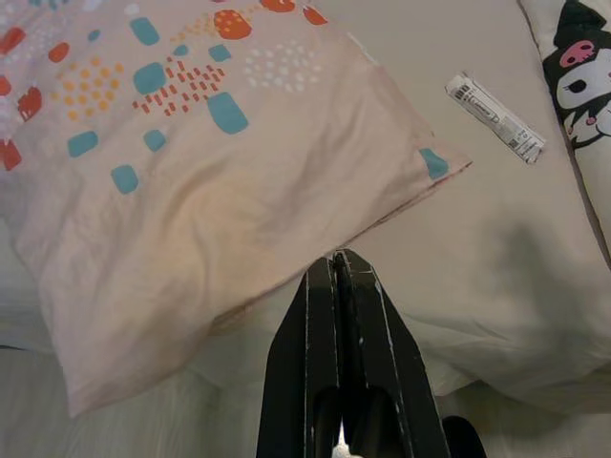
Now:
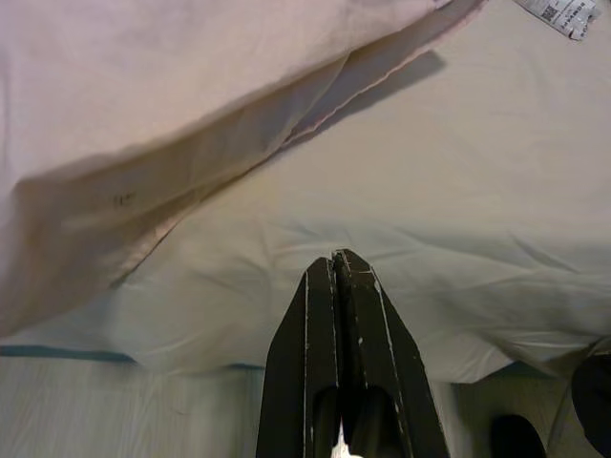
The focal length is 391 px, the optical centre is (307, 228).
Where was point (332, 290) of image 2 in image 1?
on the gripper
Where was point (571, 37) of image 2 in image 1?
[527, 162]
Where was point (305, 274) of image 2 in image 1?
on the gripper
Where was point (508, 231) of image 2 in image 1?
[470, 315]
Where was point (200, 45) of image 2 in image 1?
[300, 231]
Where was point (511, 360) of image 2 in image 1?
[472, 380]
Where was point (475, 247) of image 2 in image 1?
[449, 324]
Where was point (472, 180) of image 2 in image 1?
[450, 280]
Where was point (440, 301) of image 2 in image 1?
[425, 351]
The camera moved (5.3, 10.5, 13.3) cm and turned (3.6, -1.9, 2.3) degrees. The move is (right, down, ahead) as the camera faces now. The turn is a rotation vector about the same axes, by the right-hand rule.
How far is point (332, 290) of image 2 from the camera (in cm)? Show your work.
Match in image 1: it moves with the camera, so can't triangulate
Estimated depth ≈ 8.6 cm
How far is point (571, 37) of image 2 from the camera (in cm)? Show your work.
Match in image 1: (527, 162)
Lens distortion: small
Without the rotation = (527, 162) rotated by (-3.6, 1.9, -2.3) degrees = (540, 177)
Shift in y = 177 − 37 = 140 px
Pixels from centre = 177 − 228 = -51 px
Depth = (focal length × move down − pixels from centre × move ahead) / shift = (391 × 10.5 − (-51) × 13.3) / 140 = (4105.5 − (-678.3)) / 140 = 4783.8 / 140 = 34.2 cm
